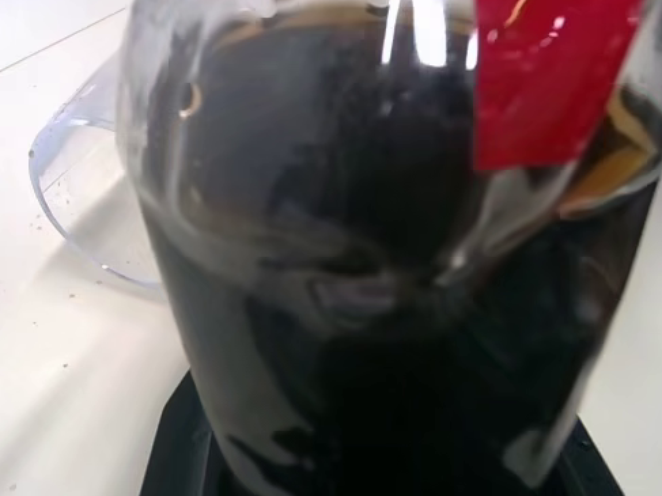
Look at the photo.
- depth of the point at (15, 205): 18.7 cm.
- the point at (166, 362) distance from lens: 14.5 cm.
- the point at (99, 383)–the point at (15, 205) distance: 8.8 cm.
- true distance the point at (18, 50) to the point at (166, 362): 22.7 cm.
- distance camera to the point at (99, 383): 13.9 cm.
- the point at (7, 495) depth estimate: 11.6 cm.
